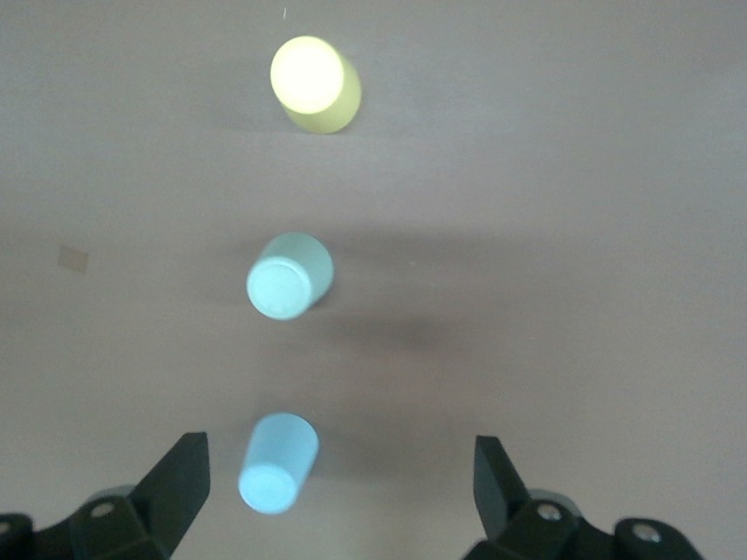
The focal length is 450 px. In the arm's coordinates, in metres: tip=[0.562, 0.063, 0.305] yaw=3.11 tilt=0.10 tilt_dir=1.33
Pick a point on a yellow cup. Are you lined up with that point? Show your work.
Yellow cup: pixel (313, 82)
Where the gripper would land: (369, 274)
Error right in the image ≈ -0.037 m
Error up in the image ≈ 0.169 m
Image right, in the arm's axes = (cos(yaw), sin(yaw)) = (cos(3.11), sin(3.11)) = (-1.000, 0.032)
Image up, in the arm's axes = (-sin(yaw), cos(yaw)) = (-0.032, -1.000)
Move = error right × image right + error up × image up = -0.037 × (-1.000, 0.032) + 0.169 × (-0.032, -1.000) = (0.032, -0.170) m
New position = tip + move = (0.562, 0.063) + (0.032, -0.170) = (0.594, -0.107) m
Length of the move = √(0.032² + (-0.170)²) = 0.173 m
Lined up (within 0.02 m)? 0.173 ≥ 0.02, so no
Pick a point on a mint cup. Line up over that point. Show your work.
Mint cup: pixel (290, 277)
Where the gripper would land: (369, 274)
Error right in the image ≈ -0.065 m
Error up in the image ≈ 0.016 m
Image right, in the arm's axes = (cos(yaw), sin(yaw)) = (cos(3.11), sin(3.11)) = (-1.000, 0.032)
Image up, in the arm's axes = (-sin(yaw), cos(yaw)) = (-0.032, -1.000)
Move = error right × image right + error up × image up = -0.065 × (-1.000, 0.032) + 0.016 × (-0.032, -1.000) = (0.064, -0.018) m
New position = tip + move = (0.562, 0.063) + (0.064, -0.018) = (0.626, 0.045) m
Length of the move = √(0.064² + (-0.018)²) = 0.066 m
Lined up before moving (within 0.02 m)? 0.066 ≥ 0.02, so no
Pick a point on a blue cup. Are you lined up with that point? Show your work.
Blue cup: pixel (278, 463)
Where the gripper would land: (369, 274)
Error right in the image ≈ -0.090 m
Error up in the image ≈ -0.173 m
Image right, in the arm's axes = (cos(yaw), sin(yaw)) = (cos(3.11), sin(3.11)) = (-1.000, 0.032)
Image up, in the arm's axes = (-sin(yaw), cos(yaw)) = (-0.032, -1.000)
Move = error right × image right + error up × image up = -0.090 × (-1.000, 0.032) + (-0.173) × (-0.032, -1.000) = (0.096, 0.170) m
New position = tip + move = (0.562, 0.063) + (0.096, 0.170) = (0.658, 0.233) m
Length of the move = √(0.096² + 0.170²) = 0.195 m
Lined up (within 0.02 m)? 0.195 ≥ 0.02, so no
